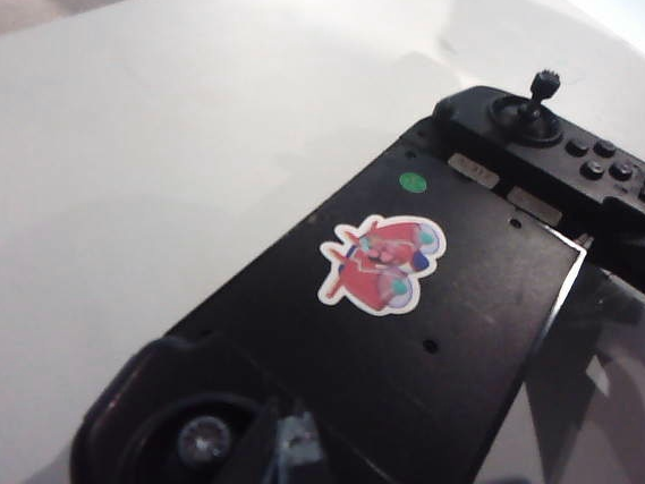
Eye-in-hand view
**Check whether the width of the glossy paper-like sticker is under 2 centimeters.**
No

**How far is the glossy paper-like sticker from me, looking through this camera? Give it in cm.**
16.0

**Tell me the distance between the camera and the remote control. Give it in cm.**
15.2

